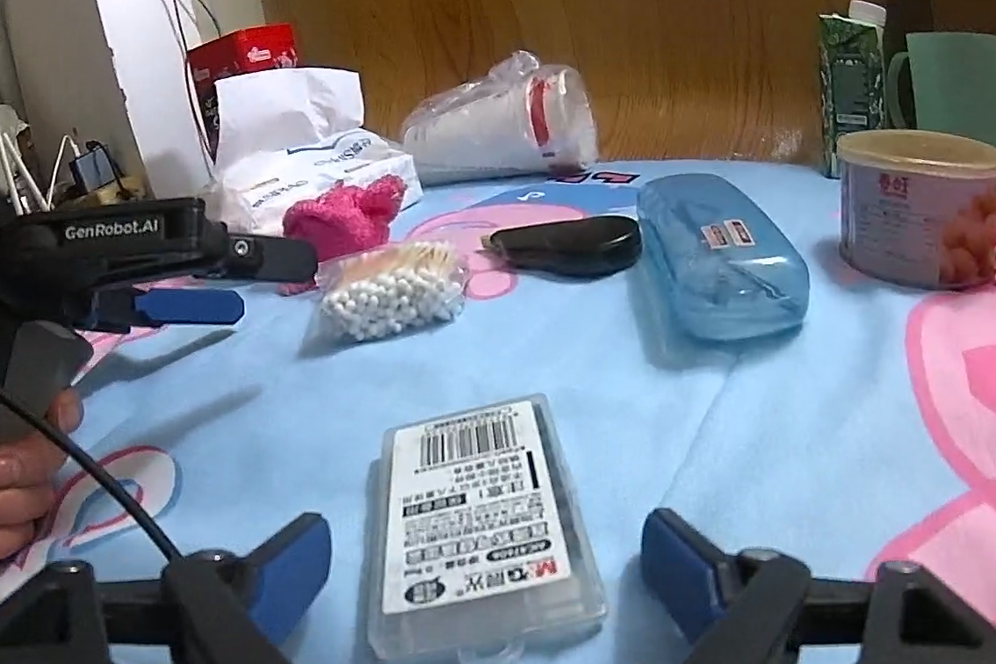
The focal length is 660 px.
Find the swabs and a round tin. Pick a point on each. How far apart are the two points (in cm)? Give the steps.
Swabs: pixel (395, 297), depth ≈ 29.0 cm
Round tin: pixel (918, 209), depth ≈ 22.1 cm
Gap in the image plane ≈ 22.1 cm
Depth gap = 29.0 − 22.1 = 6.9 cm
Straight-line distance = √(gap in the image plane² + depth gap²) = √(22.1² + 6.9²) = 23.2 cm
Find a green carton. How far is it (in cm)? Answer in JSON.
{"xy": [848, 86], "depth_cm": 37.7}
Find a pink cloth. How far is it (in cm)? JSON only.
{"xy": [347, 218], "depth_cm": 35.8}
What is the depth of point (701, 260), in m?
0.23
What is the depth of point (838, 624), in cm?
8.2
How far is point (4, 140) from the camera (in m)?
0.66
